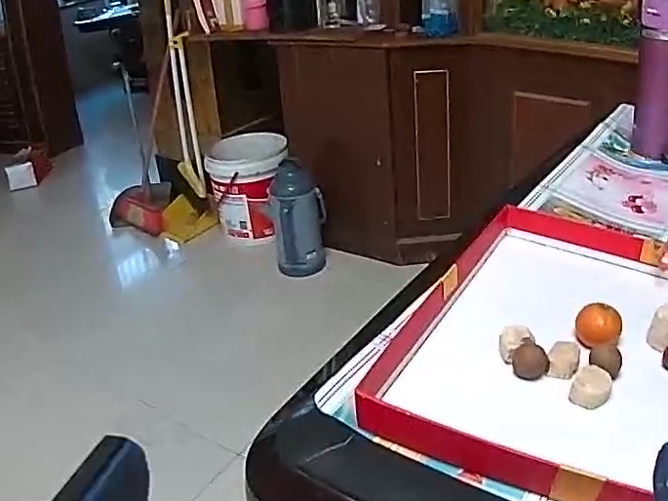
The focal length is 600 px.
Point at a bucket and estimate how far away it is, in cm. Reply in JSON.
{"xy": [239, 164], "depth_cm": 195.3}
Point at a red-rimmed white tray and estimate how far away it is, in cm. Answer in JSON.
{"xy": [440, 393], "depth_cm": 36.2}
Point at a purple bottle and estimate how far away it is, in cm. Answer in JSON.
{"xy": [661, 14], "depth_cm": 63.0}
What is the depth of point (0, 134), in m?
3.263
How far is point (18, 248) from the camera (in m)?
2.175
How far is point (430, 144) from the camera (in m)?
1.768
